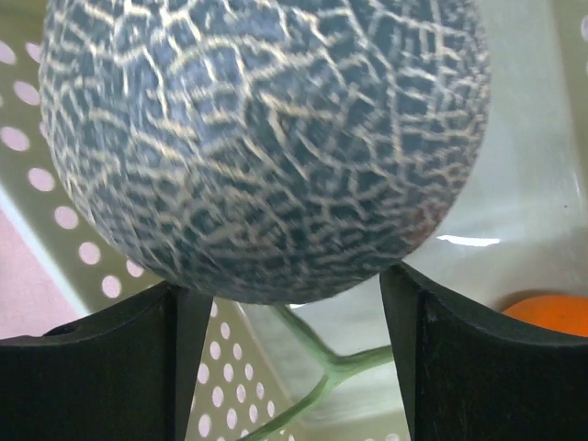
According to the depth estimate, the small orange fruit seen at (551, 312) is 16cm from the camera.
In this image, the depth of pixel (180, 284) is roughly 9cm.
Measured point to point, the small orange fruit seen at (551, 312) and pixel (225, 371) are 16cm apart.
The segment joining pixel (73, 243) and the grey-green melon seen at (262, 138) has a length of 10cm.
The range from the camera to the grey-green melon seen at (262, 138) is 6cm.
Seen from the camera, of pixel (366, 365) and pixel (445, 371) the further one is pixel (366, 365).
